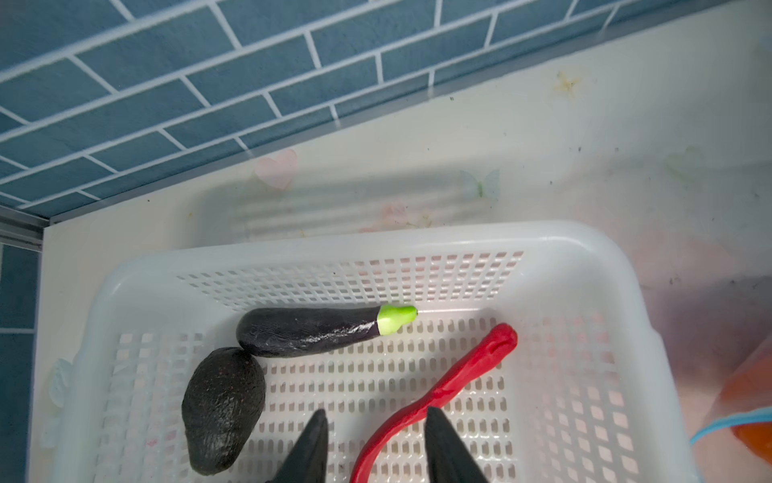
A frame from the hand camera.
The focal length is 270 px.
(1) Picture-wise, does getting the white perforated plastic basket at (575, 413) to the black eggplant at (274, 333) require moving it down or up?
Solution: up
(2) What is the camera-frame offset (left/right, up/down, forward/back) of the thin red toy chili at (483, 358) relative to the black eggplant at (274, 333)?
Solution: right by 17.7 cm, down by 1.8 cm, back by 0.8 cm
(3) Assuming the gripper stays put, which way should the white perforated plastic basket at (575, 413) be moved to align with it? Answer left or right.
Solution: left
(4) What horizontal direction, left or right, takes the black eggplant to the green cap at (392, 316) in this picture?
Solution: right
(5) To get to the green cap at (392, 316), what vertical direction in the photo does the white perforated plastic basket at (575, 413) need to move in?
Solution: up
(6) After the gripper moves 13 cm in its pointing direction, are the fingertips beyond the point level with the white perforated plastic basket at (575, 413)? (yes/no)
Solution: yes
